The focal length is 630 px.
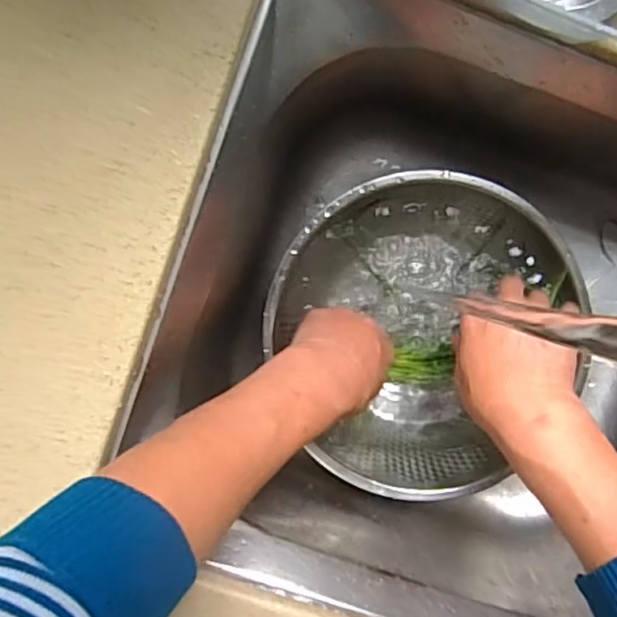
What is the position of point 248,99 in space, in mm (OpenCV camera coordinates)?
(-34, -123, 378)

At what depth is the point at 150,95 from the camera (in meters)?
0.358

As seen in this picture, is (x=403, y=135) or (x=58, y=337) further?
(x=403, y=135)

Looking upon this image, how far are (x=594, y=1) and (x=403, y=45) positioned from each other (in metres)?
0.112

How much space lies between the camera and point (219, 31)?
13.89 inches

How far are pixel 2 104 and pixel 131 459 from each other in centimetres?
20.7

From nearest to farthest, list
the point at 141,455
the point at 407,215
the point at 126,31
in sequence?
the point at 141,455 → the point at 126,31 → the point at 407,215

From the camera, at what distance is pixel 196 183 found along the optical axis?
37.0 cm

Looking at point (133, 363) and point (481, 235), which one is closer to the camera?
point (133, 363)

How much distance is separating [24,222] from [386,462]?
32.3cm

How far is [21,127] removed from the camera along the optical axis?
0.360m

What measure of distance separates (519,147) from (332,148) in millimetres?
158

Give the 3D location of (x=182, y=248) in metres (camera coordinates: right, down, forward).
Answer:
(-0.072, -0.035, 0.378)

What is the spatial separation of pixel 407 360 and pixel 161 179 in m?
0.259

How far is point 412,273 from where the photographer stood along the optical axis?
52.6cm

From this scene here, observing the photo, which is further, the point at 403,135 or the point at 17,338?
the point at 403,135

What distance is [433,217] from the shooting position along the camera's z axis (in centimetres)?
52.0

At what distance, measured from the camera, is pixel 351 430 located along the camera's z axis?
0.538m

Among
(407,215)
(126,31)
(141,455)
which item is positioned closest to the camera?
(141,455)

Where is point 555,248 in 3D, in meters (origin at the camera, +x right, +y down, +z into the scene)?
(0.196, -0.048, 0.483)

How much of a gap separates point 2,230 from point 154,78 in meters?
0.119

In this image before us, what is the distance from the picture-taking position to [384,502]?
1.690 ft

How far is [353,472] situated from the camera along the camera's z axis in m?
0.494
